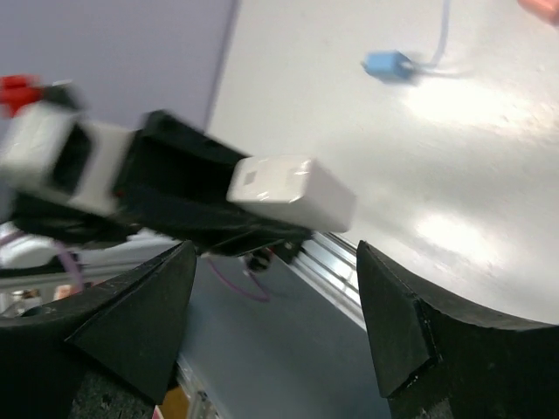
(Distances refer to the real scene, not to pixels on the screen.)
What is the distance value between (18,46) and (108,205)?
538mm

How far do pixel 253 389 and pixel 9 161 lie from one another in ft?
2.125

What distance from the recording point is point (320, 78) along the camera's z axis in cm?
57.2

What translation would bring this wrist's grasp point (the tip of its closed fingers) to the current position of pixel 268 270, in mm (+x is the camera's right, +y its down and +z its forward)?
(-29, 100, 505)

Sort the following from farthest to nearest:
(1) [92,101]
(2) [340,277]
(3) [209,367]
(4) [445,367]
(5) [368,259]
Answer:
(3) [209,367]
(1) [92,101]
(2) [340,277]
(5) [368,259]
(4) [445,367]

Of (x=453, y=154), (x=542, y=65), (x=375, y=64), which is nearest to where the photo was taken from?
(x=542, y=65)

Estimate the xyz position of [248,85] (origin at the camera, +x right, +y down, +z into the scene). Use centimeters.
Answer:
(-7.9, -25.6, 71.4)

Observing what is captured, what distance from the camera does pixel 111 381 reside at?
0.264 feet

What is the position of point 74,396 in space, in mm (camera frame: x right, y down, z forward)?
(-43, 39, 69)

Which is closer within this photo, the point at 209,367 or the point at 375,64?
the point at 375,64

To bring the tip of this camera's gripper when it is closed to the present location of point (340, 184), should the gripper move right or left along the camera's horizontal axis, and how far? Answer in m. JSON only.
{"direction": "right", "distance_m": 0.037}

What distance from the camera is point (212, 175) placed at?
23.9 centimetres

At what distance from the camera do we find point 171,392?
96.1 centimetres

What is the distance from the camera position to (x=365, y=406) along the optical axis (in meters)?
0.498

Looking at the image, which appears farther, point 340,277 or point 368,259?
point 340,277

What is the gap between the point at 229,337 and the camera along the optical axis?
0.744 meters

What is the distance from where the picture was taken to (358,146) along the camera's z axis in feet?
1.697

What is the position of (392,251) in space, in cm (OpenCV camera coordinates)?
(14.7, 6.1, 47.4)

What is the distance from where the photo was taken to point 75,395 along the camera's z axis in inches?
2.74

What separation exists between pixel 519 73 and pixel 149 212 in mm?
401

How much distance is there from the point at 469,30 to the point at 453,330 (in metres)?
0.456

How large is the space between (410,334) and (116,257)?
0.509m

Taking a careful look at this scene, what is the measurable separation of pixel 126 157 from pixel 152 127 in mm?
25

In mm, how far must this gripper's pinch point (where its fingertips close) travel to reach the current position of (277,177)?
53

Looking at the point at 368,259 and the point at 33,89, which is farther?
the point at 33,89

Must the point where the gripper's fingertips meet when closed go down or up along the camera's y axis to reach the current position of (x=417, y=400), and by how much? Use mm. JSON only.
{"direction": "down", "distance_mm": 26}

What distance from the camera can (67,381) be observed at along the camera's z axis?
6.6 cm
